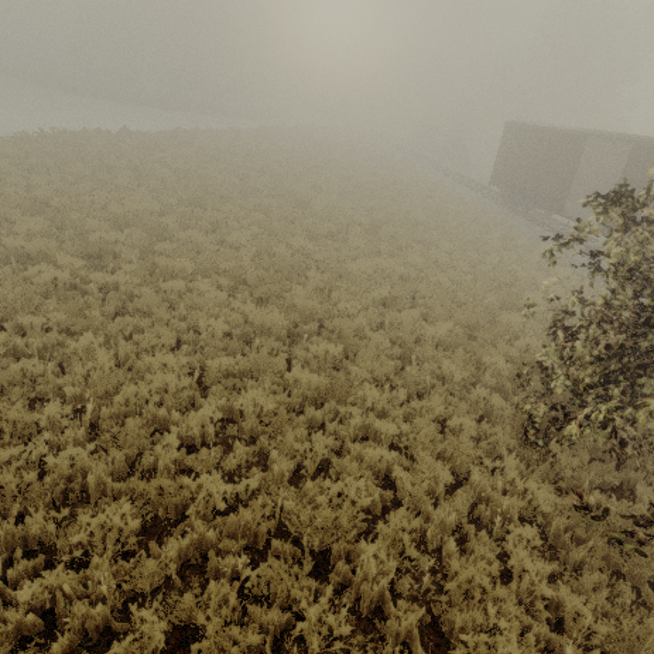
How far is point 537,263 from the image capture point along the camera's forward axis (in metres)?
16.9

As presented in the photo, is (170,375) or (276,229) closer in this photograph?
(170,375)

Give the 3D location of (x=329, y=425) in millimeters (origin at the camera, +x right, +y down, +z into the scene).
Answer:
(75, 1466, 7039)

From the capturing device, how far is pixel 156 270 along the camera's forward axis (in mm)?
11009

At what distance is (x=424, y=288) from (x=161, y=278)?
6.58 m

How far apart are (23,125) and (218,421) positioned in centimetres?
3094

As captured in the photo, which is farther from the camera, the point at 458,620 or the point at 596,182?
the point at 596,182

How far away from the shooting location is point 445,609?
5.03 metres

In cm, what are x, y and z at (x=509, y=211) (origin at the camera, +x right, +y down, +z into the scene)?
(1061, -675, 2481)

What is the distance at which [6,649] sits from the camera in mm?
4090

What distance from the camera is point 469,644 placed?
4.43 m

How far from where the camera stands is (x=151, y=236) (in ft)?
43.4

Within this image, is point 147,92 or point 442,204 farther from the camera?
point 147,92

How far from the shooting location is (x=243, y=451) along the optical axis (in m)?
6.55

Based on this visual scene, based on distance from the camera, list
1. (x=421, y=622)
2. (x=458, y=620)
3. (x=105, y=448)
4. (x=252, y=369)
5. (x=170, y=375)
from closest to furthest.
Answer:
(x=458, y=620) → (x=421, y=622) → (x=105, y=448) → (x=170, y=375) → (x=252, y=369)

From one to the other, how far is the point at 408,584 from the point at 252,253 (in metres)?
9.69

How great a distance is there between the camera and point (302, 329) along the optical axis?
9564mm

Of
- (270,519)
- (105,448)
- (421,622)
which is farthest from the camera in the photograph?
(105,448)

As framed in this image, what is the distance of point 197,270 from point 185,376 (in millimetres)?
4634
